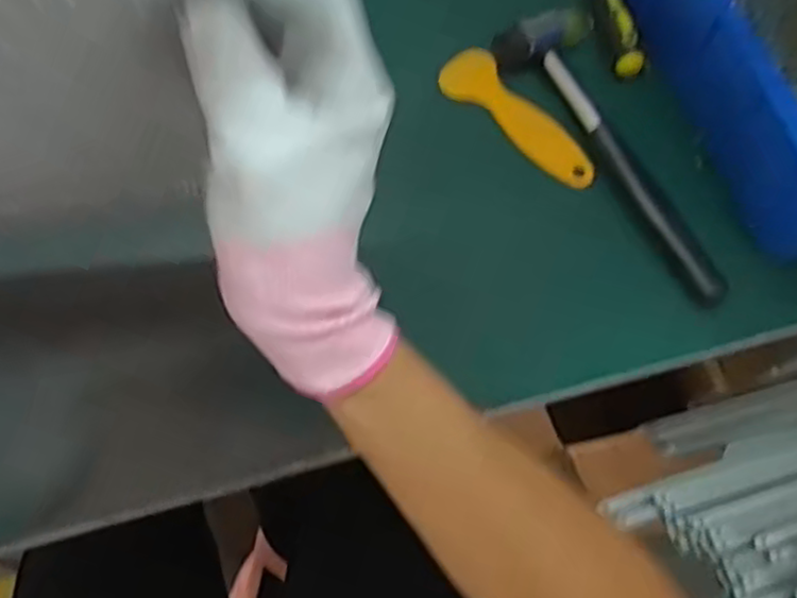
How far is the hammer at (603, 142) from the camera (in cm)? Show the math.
Edges: (506, 28), (727, 289)
Physical span across the line of sight ≈ 22.3 cm
Span in the image = √((727 - 506)² + (289 - 28)²) = 342 px
Focal length ≈ 740 px
Depth = focal length × physical span / span in the image = 740 × 22.3 / 342 = 48.3 cm
